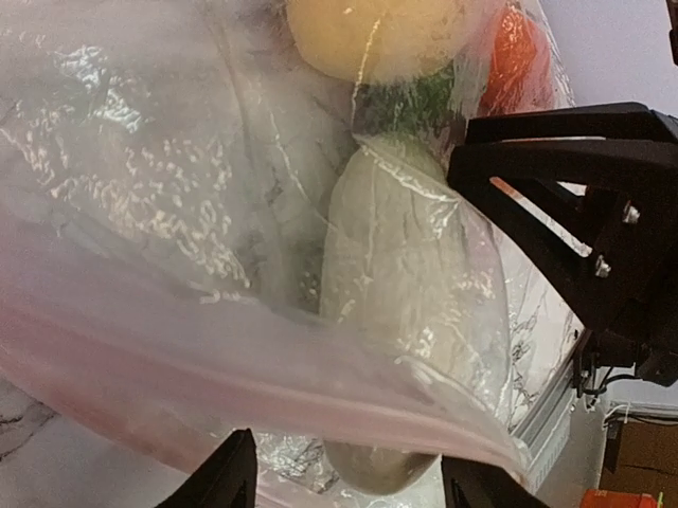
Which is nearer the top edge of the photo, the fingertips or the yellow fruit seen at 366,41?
The yellow fruit seen at 366,41.

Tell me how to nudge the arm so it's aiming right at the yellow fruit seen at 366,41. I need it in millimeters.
Right 5 mm, then up 110 mm.

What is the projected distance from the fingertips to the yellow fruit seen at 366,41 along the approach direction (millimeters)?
Approx. 58 mm.

